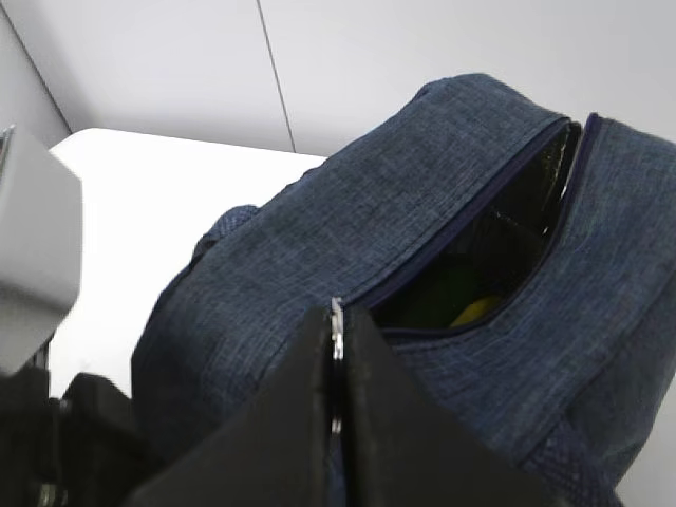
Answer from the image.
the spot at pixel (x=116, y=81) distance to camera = 29.2 inches
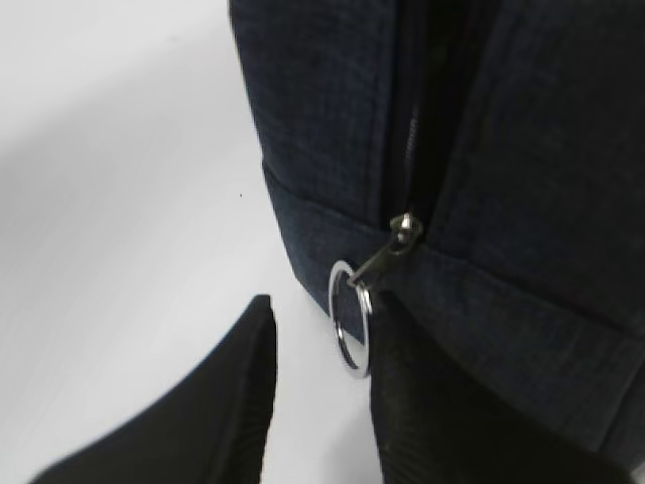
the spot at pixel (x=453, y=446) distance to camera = 2.5 inches
